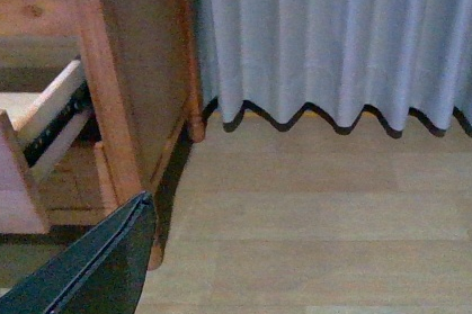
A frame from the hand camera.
Measured against the claw, the drawer at x=2, y=142 lies left.
To be level with the drawer at x=2, y=142, the gripper must still advance 25.1 cm.
